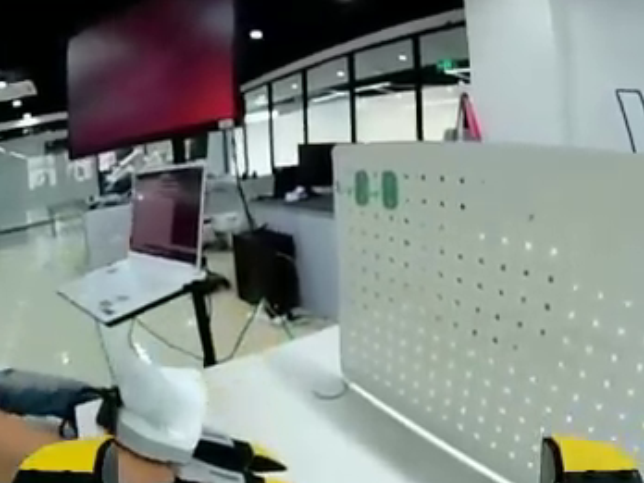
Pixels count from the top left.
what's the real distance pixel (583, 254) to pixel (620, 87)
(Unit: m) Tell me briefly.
Around 2.56 metres, point to point.
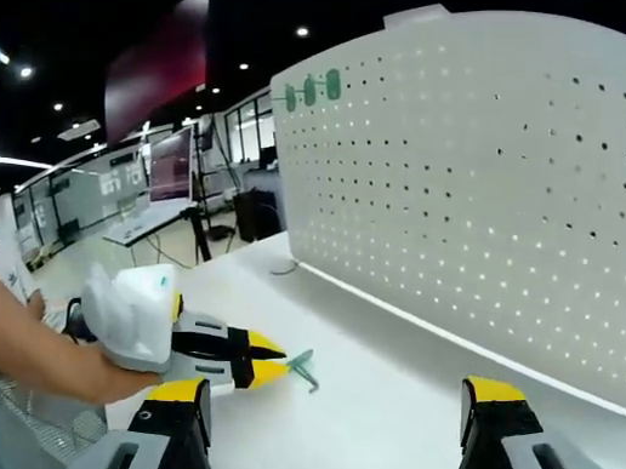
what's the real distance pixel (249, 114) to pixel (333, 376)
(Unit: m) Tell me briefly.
Around 5.95 metres, point to point.
